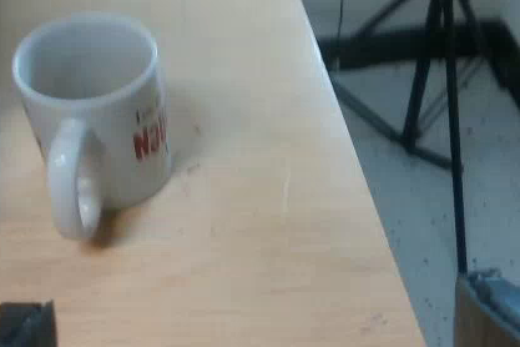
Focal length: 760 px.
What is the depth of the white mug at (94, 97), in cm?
46.4
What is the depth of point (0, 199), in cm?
48.6
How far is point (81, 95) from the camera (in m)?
0.489
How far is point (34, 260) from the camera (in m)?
0.453
